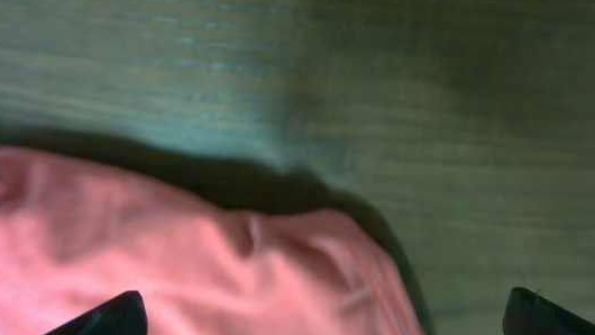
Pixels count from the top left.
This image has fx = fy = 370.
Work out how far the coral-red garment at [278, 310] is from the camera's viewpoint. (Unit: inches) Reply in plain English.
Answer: 6.5 in or so.
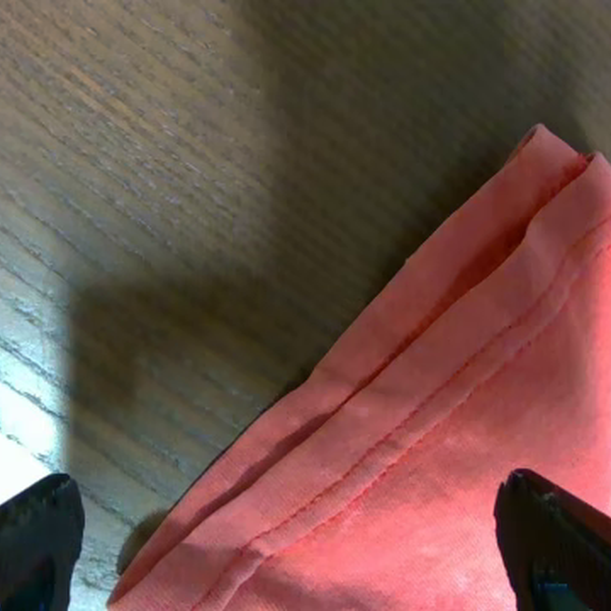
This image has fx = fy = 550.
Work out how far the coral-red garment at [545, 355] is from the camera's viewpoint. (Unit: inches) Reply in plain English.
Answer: 5.7 in or so.
